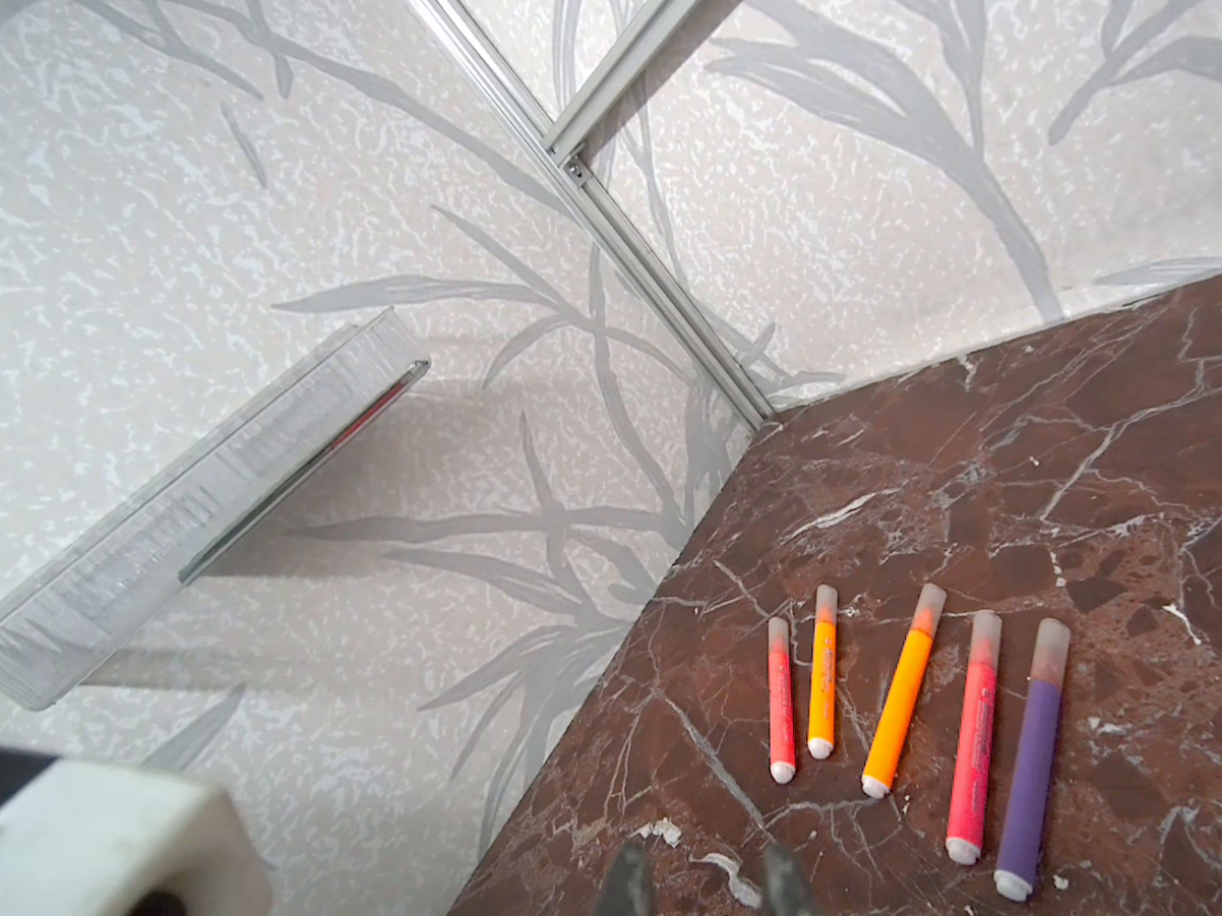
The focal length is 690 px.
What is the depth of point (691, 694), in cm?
57.0
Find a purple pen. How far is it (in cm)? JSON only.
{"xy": [1021, 845], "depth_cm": 30.2}
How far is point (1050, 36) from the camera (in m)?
0.481
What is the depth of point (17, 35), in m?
0.547
